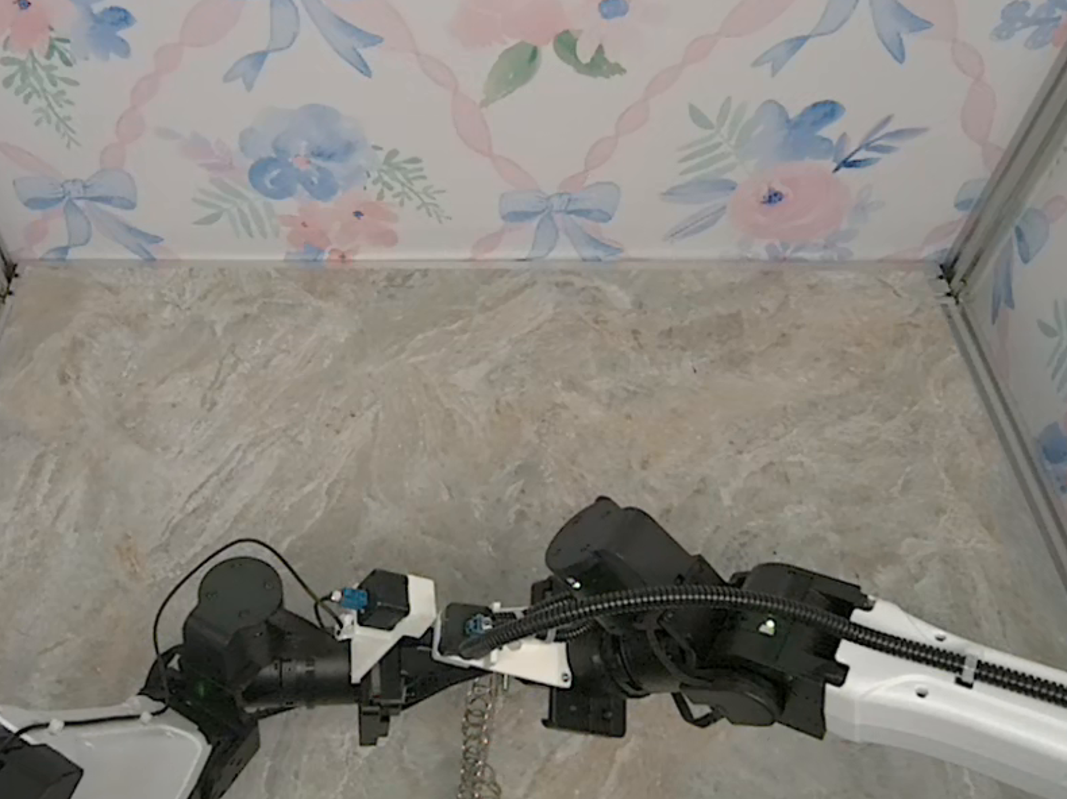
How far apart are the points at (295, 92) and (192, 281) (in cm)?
27.7
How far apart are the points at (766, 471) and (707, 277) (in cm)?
28.5
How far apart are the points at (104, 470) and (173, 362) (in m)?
0.150
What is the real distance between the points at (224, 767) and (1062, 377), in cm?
95.7
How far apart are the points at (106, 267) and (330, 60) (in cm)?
39.6
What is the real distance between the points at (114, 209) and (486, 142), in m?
0.452
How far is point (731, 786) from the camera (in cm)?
85.5
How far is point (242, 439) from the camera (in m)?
1.076
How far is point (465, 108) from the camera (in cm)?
109.9
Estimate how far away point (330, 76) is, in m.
1.069
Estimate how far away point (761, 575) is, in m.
0.571
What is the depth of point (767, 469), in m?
1.056
